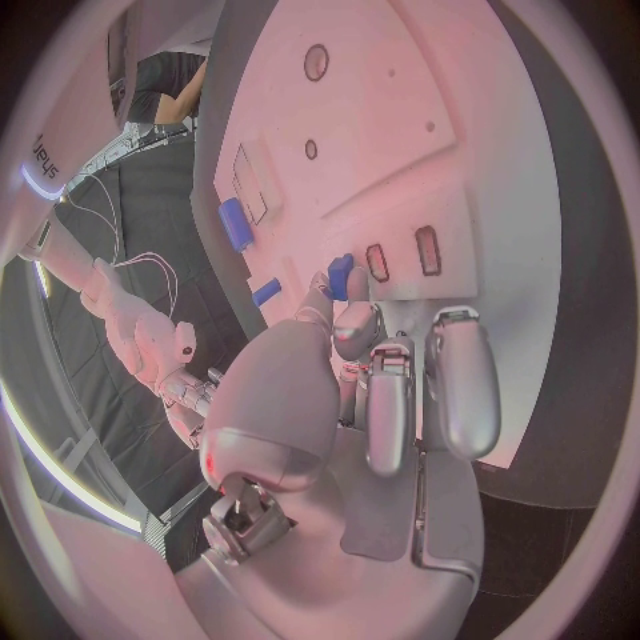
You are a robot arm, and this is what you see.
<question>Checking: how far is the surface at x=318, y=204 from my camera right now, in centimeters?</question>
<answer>13.4 cm.</answer>
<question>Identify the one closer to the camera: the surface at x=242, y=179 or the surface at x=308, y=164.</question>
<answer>The surface at x=308, y=164.</answer>
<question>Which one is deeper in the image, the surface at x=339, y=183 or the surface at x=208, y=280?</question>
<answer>The surface at x=208, y=280.</answer>
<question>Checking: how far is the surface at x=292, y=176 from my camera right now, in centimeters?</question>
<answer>13.9 cm.</answer>
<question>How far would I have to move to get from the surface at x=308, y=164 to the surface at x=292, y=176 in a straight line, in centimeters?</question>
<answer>2.5 cm.</answer>
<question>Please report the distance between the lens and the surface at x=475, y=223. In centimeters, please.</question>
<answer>7.0 cm.</answer>
